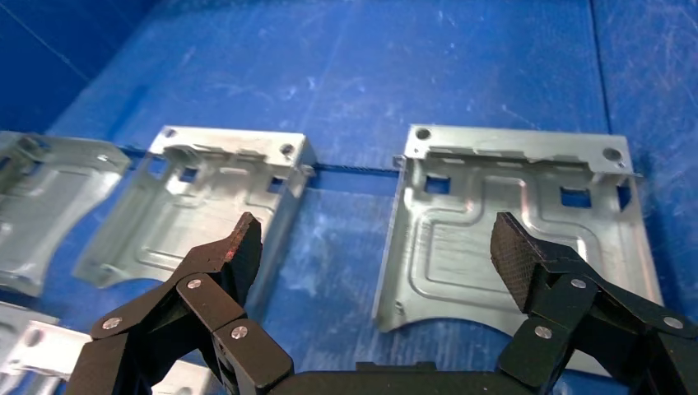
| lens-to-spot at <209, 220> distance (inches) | 7.0 |
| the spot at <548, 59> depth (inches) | 8.0 |
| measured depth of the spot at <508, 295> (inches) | 5.3 |
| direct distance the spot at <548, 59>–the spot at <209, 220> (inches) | 8.1 |
